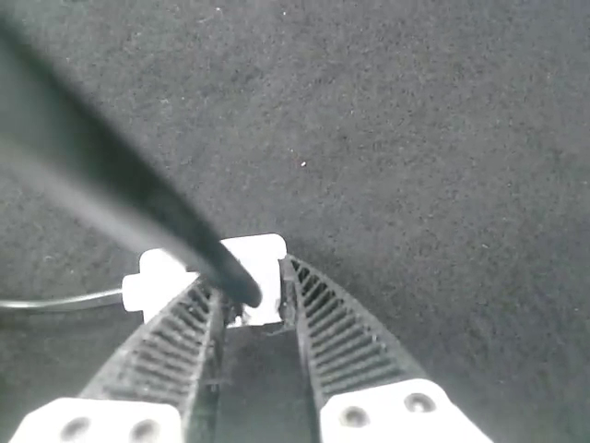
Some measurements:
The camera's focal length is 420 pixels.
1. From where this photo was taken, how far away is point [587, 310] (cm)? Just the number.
16.1
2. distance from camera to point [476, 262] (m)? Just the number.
0.160
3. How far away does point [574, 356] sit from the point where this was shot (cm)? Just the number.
15.9
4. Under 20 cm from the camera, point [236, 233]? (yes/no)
yes
